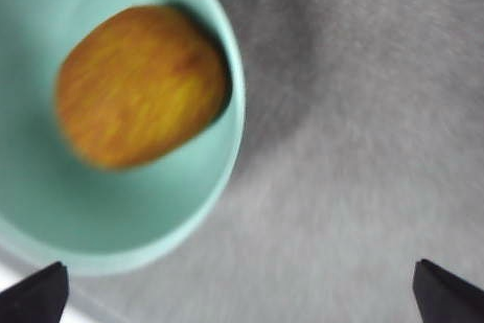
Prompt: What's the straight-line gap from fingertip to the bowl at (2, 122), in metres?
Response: 0.133 metres, roughly.

